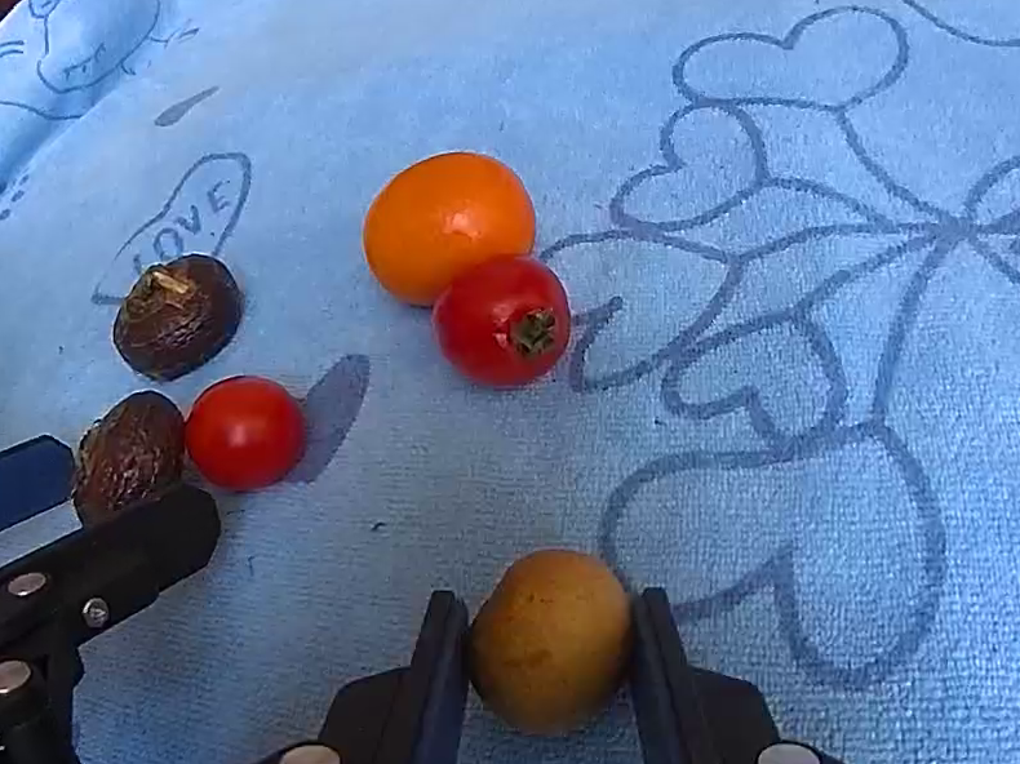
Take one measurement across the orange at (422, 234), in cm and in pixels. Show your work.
Actual size ~ 4.1 cm
Edge pixels: (368, 262), (521, 183)
Apparent size = sqrt((521 - 368)**2 + (262 - 183)**2) = 172 px
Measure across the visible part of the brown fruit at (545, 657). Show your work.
Actual size ~ 2.8 cm
Edge pixels: (534, 732), (562, 549)
Apparent size = sqrt((562 - 534)**2 + (732 - 549)**2) = 185 px
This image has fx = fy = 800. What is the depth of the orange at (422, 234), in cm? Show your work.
Distance = focal length * actual size / apparent size = 800 * 4.1 / 172 = 19.1 cm
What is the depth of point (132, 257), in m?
0.26
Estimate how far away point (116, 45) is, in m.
0.41
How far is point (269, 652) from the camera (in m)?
0.15
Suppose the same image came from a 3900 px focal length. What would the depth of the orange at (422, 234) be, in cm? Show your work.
Distance = focal length * actual size / apparent size = 3900 * 4.1 / 172 = 93.0 cm
